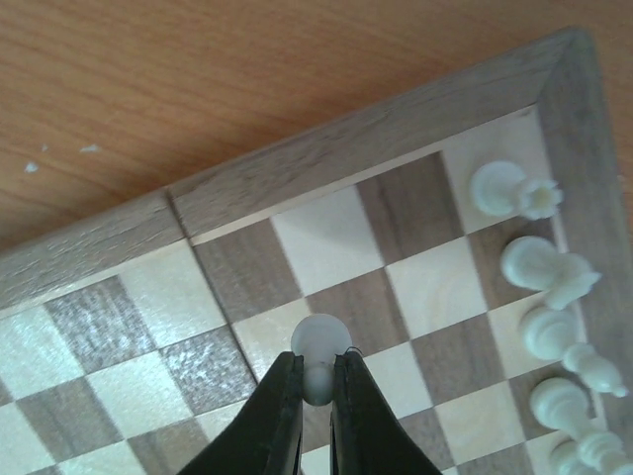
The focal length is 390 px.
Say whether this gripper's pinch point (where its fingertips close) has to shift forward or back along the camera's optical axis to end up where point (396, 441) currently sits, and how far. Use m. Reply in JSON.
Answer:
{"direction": "back", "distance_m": 0.041}

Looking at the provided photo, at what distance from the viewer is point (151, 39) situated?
13.8cm

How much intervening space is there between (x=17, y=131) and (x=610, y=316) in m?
0.233

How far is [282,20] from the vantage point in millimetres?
138

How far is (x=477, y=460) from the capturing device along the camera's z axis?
15.6cm

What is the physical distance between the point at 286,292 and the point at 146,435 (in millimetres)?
81

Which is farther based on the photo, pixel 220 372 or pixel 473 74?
pixel 220 372

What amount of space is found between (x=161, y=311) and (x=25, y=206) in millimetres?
73

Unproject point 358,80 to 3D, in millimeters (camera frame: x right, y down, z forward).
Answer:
(15, -58, 144)

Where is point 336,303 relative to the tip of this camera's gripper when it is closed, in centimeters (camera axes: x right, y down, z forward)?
(0.6, -1.0, 4.2)

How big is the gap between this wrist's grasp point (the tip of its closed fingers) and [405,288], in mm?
54

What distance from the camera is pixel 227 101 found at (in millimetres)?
144

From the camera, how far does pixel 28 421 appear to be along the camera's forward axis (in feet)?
0.479

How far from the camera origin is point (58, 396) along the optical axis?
14.3 cm

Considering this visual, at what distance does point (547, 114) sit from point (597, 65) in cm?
2.1

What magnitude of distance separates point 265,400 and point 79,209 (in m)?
0.127

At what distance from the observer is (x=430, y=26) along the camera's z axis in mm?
140

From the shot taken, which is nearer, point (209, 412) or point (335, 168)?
point (335, 168)

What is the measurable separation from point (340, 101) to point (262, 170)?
0.045m

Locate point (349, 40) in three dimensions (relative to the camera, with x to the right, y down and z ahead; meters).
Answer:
(0.012, -0.072, 0.141)

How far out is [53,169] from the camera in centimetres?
14.8

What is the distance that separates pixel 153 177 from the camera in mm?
150

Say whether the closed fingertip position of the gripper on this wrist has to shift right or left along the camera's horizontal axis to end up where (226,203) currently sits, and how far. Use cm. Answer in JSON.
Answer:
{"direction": "left", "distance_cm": 3.1}

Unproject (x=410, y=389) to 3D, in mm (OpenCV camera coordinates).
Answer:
(36, 58, 147)
